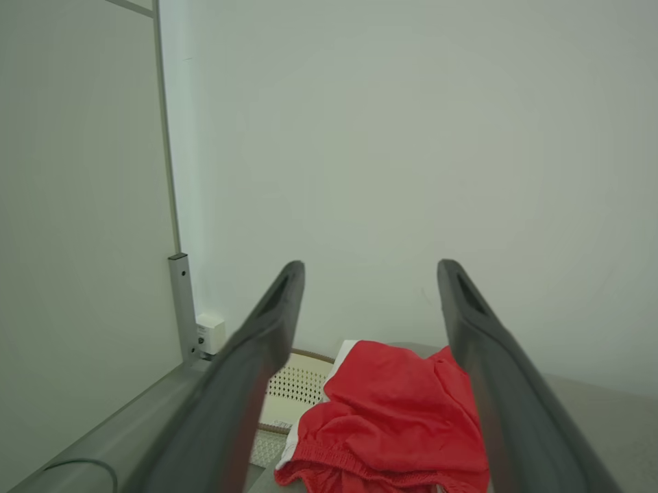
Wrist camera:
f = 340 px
Which of the two, the surface at <433, 411> or the surface at <28, 384>, is further from the camera?
surface at <28, 384>

How far is the metal post at <177, 294> from me, looking through this camera (metres)? A rough figure will do. Digits only.
0.84

Tell me the distance between the metal post at <177, 294> and the surface at <420, 66>. [metres] A rough figure will do. Digits only.
0.73

Quick one: depth of the surface at <99, 369> (metres)? A rough figure will do. Digits only.
0.68

Estimate the camera's range to the surface at <492, 394>. [metres] A rough figure will do. Digits only.
0.06

Not the pixel distance, the real one: how far is the surface at <99, 369> from the surface at <367, 302> (metres)? A rough figure will do. Digits only.
0.55

Relative to the camera, is the surface at <216, 138> farther off than the surface at <420, 66>? Return a boolean.
true

how far away is the surface at <492, 394> from the surface at <28, 384>
[metres] A rough figure will do. Digits only.
0.76

